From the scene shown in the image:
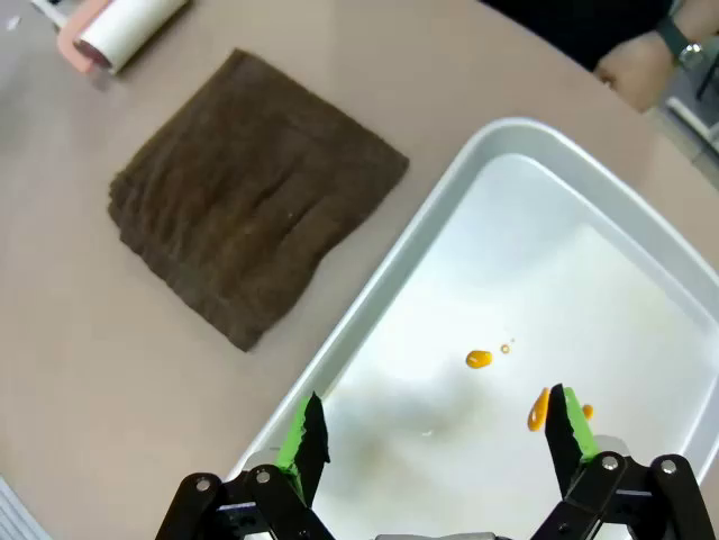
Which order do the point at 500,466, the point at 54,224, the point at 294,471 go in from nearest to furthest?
the point at 294,471 < the point at 500,466 < the point at 54,224

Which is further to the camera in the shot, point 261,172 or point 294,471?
point 261,172

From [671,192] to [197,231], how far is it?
0.359m

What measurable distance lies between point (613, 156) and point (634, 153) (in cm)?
2.4

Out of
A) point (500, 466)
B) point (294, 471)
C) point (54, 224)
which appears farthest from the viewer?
point (54, 224)

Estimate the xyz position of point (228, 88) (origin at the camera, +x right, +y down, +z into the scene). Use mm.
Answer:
(-91, -142, 269)

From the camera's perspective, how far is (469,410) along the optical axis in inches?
9.22

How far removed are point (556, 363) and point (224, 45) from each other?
1.120ft

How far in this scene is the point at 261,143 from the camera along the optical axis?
0.260 m

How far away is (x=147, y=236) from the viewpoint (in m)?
0.250

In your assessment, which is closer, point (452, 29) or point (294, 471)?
point (294, 471)

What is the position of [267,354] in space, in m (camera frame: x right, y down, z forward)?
(-0.052, 0.044, 0.243)

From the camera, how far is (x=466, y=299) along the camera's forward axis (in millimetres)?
245

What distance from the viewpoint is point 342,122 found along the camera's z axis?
261 mm

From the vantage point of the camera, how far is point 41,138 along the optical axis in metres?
0.277

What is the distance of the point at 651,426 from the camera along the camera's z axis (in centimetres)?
22.7

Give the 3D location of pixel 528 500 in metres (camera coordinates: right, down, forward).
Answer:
(0.113, 0.140, 0.223)

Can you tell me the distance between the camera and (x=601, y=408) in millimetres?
231

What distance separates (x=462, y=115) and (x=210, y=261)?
0.197m

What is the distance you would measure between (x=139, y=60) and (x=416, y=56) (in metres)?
0.234

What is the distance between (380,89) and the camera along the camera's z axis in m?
0.271

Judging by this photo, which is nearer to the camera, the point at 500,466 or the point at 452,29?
the point at 500,466

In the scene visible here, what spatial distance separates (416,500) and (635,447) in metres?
0.161
